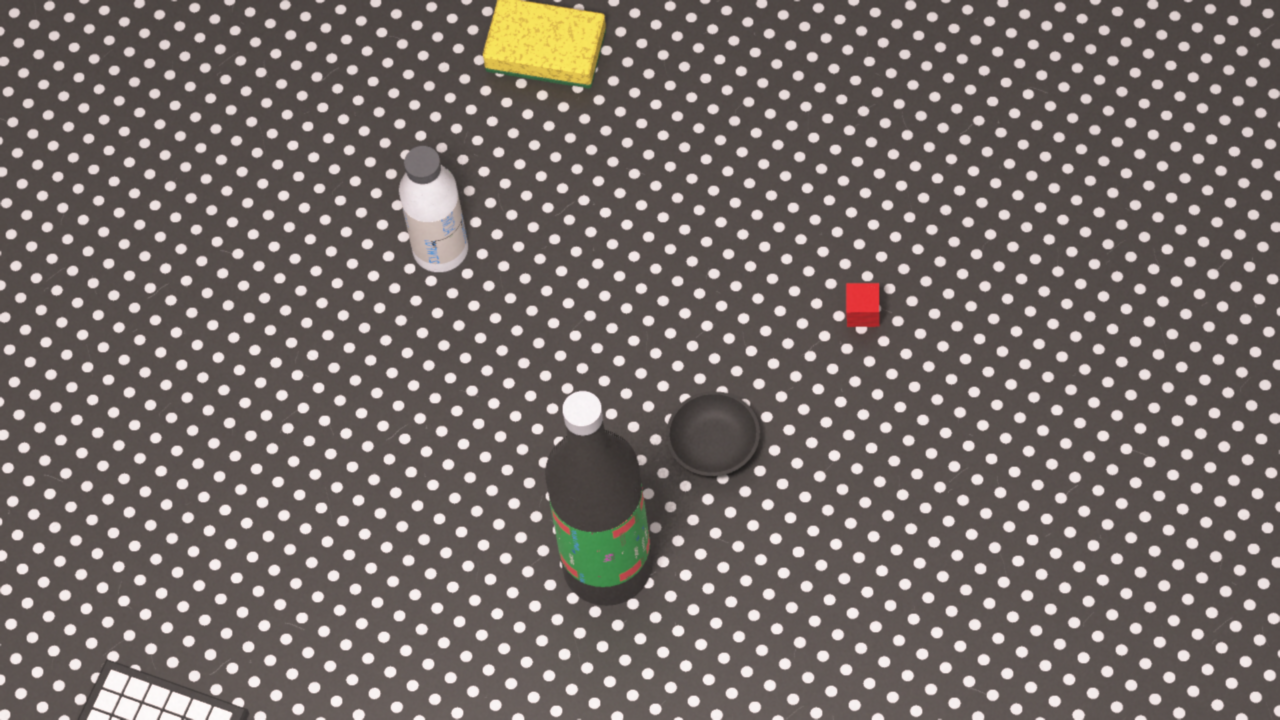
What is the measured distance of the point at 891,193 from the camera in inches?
148.62

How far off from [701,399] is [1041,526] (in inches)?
12.16

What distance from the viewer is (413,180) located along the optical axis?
3643mm

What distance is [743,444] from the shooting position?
366.9 cm

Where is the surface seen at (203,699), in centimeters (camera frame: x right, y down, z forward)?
(-36.3, 28.2, 358.4)

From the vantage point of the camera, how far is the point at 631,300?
12.281 ft

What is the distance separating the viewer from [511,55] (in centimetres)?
382.8

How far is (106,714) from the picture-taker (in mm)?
3584

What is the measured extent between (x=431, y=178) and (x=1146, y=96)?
649mm

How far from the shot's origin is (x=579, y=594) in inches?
142.29

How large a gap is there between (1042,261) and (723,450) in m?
0.329

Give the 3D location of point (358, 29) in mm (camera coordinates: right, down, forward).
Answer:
(-253, -298, 3882)

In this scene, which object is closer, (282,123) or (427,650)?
(427,650)

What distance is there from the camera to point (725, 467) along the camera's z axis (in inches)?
144.02

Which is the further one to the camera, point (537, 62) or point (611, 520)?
point (537, 62)

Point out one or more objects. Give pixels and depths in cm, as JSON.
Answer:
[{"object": "bowl", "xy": [712, 433], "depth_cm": 367.7}, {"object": "sponge", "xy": [544, 42], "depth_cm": 383.2}]

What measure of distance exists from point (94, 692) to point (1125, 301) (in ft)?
3.084
